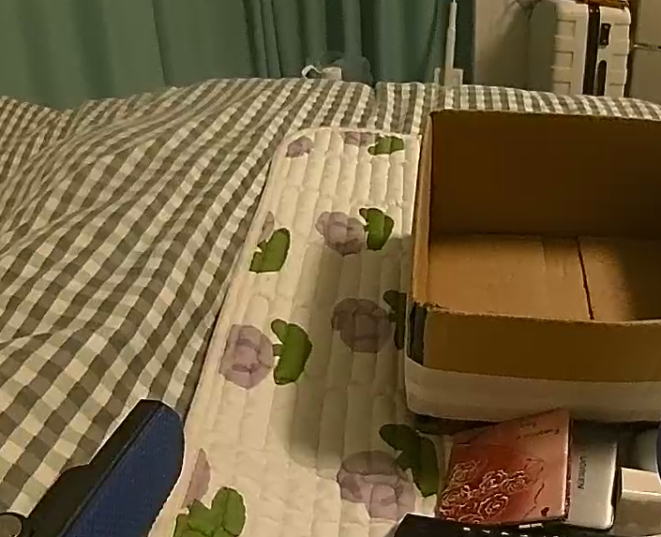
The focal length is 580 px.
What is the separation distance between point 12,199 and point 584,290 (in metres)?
0.470

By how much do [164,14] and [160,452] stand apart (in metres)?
1.704

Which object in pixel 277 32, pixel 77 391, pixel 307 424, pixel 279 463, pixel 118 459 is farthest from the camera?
pixel 277 32

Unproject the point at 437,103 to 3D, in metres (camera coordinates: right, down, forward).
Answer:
(0.121, -0.191, 0.640)

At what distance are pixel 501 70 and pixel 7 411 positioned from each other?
2.239 meters

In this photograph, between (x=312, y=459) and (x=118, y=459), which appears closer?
(x=118, y=459)

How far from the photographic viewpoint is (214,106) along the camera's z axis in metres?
0.615

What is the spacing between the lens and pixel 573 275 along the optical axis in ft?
1.326

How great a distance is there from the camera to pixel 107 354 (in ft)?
0.945

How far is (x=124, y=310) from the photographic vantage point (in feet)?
1.020

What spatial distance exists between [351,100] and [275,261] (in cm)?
30.4

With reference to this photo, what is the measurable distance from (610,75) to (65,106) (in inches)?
64.42

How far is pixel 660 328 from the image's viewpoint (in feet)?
0.770

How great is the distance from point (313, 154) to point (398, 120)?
131 millimetres

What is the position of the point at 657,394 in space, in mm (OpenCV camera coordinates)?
(172, 70, 268)

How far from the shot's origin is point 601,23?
1.581 meters

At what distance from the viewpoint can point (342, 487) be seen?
29.2 cm

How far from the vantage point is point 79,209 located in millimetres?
391

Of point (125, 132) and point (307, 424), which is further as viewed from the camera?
point (125, 132)

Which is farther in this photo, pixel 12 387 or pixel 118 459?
pixel 12 387

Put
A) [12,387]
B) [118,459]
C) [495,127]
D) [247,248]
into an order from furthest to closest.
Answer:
[247,248], [495,127], [12,387], [118,459]

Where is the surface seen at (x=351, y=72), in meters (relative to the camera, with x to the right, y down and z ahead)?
(0.065, -0.737, 2.093)

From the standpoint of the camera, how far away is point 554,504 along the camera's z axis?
244mm
